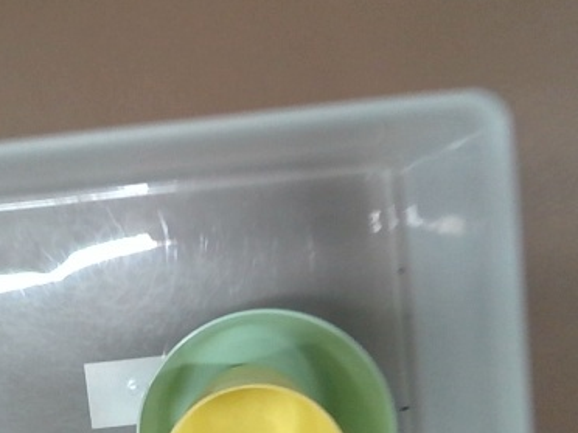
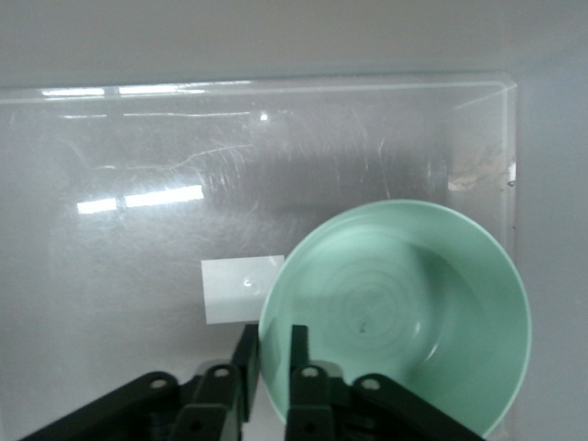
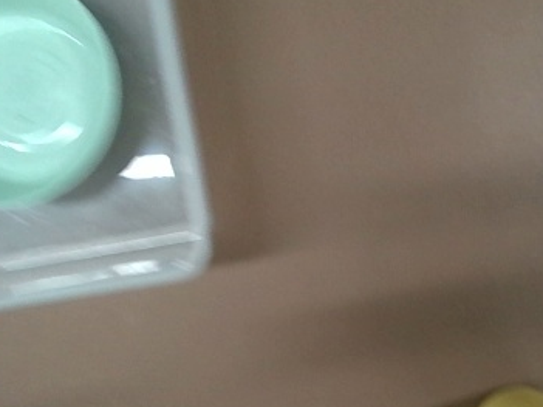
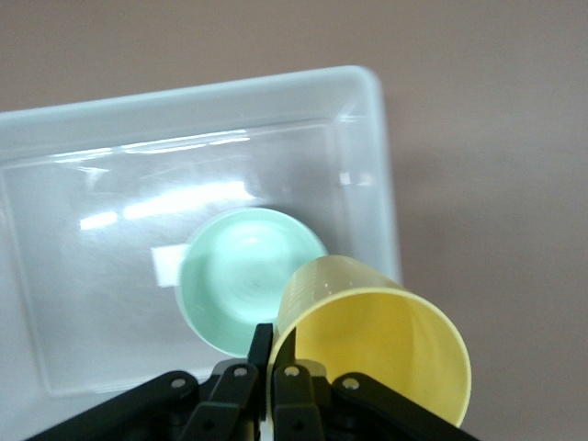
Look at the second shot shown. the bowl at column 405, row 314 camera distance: 200 mm
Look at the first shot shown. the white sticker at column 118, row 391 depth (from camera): 304 mm
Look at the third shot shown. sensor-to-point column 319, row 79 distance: 358 mm
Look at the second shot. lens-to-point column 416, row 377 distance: 197 mm
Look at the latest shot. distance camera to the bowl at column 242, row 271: 323 mm
